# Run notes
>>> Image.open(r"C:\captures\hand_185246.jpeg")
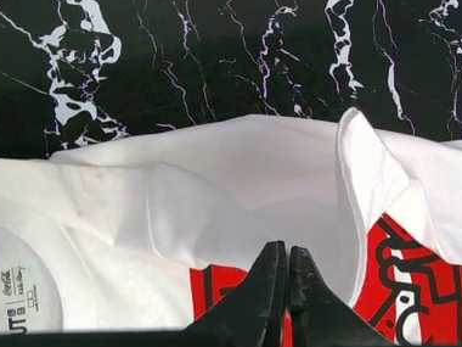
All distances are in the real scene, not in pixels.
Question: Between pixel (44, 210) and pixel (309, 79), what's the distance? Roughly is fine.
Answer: Approx. 22 cm

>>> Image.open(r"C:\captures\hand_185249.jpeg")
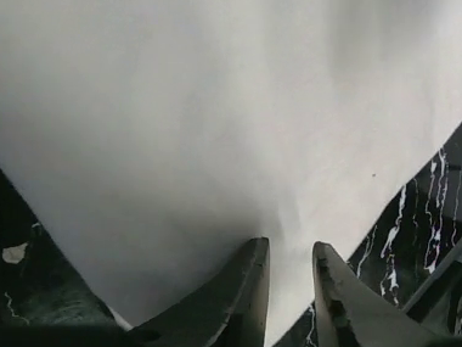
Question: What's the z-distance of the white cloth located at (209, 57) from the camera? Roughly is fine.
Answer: Approx. 11 cm

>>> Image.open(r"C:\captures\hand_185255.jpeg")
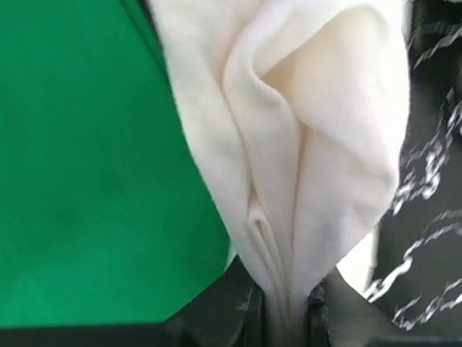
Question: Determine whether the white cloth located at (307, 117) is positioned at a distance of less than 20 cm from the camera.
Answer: Yes

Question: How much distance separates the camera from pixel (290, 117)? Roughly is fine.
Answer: Approx. 12 cm

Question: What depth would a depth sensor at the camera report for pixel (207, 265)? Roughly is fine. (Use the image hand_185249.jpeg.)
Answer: Approx. 13 cm

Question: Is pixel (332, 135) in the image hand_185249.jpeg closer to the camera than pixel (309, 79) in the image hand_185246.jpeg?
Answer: Yes

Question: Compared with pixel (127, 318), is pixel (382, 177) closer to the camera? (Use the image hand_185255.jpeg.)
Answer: Yes

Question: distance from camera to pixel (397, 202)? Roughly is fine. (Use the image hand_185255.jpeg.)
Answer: Approx. 33 cm

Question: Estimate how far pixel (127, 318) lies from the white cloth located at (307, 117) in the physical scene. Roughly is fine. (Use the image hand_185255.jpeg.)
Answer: Approx. 19 cm

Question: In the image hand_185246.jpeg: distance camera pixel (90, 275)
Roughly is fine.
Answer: Approx. 35 cm

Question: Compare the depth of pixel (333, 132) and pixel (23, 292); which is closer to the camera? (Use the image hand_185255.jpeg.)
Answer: Pixel (333, 132)

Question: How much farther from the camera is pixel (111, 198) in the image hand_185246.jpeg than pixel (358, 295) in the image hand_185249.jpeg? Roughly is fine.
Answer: 26 cm

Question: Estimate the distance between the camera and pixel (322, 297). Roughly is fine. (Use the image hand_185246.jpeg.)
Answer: Approx. 10 cm

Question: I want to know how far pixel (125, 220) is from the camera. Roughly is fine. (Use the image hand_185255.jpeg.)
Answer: Approx. 26 cm

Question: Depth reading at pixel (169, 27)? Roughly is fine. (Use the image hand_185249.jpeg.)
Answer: Approx. 11 cm

